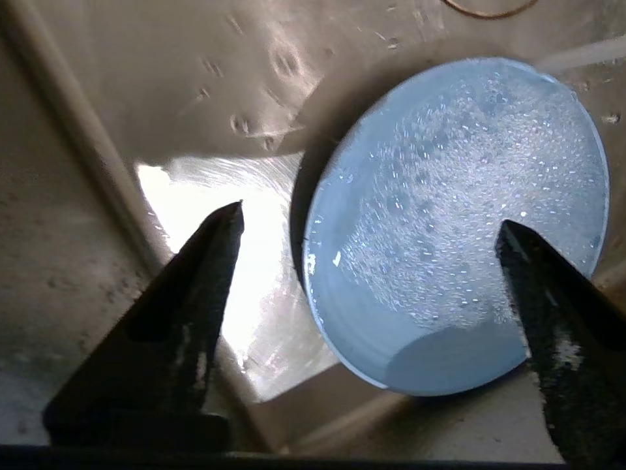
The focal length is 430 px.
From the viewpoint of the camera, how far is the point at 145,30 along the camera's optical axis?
0.634 ft

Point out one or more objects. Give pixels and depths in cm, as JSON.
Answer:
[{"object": "light-blue plate", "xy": [454, 222], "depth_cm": 24.7}]

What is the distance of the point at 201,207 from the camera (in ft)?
0.72

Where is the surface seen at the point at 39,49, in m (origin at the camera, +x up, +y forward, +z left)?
(0.078, 0.185, 0.115)

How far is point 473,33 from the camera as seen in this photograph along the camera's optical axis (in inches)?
9.34

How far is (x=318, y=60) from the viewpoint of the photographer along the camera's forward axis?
22.1cm

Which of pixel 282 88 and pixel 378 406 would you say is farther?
pixel 378 406

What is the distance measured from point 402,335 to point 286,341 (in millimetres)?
71

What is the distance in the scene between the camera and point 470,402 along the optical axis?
0.905ft

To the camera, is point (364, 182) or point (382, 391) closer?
point (364, 182)

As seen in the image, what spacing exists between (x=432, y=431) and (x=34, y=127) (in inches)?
10.86

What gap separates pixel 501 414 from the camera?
0.867 ft

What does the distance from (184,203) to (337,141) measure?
8.7 centimetres

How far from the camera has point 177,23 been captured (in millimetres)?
197

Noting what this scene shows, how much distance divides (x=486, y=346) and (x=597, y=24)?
0.21m

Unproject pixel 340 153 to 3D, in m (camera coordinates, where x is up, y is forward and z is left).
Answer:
(0.041, 0.218, -0.014)

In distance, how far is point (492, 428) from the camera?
26.0 cm
